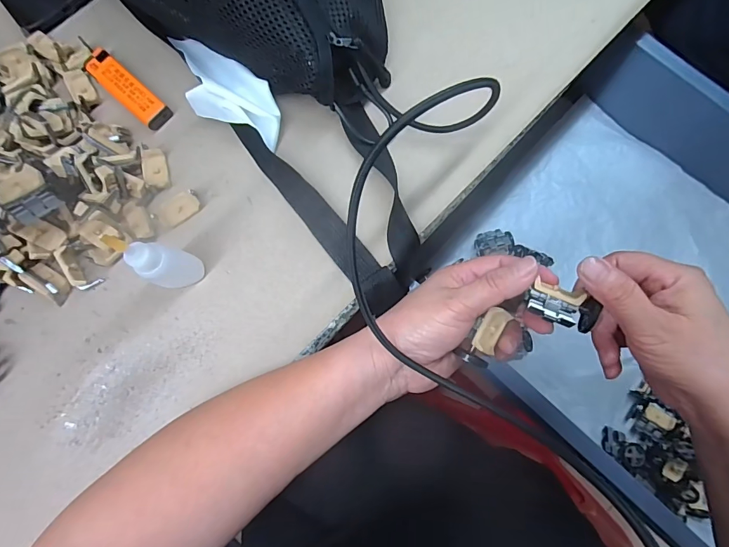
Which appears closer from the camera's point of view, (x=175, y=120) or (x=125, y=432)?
(x=125, y=432)

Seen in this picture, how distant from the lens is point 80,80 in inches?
13.25

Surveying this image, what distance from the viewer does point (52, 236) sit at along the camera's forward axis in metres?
0.310

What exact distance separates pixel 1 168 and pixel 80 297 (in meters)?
0.121

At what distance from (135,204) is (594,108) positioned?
1.965ft

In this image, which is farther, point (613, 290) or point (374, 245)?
point (374, 245)

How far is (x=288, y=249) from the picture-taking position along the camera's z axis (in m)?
0.311

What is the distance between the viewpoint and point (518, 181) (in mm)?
575

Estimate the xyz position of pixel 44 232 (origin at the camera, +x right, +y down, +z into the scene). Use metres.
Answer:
(-0.238, -0.030, 0.305)

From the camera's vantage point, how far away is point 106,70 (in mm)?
330

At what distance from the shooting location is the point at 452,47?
1.082 ft

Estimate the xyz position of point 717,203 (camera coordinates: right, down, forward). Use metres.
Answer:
(0.476, -0.095, 0.553)

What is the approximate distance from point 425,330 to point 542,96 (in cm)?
21.0

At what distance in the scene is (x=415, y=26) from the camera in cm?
33.2

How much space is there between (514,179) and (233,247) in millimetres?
421

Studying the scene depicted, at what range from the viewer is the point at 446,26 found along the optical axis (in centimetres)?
33.2

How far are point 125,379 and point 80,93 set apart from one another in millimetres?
232

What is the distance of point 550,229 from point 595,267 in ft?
1.144

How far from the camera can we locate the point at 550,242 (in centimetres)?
56.3

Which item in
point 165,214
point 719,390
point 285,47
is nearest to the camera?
point 719,390

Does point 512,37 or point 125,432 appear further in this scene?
point 512,37

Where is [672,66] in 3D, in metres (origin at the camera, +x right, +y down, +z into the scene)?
(0.357, -0.241, 0.476)

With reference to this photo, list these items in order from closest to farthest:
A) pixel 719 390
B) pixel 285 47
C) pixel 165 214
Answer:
pixel 719 390, pixel 285 47, pixel 165 214
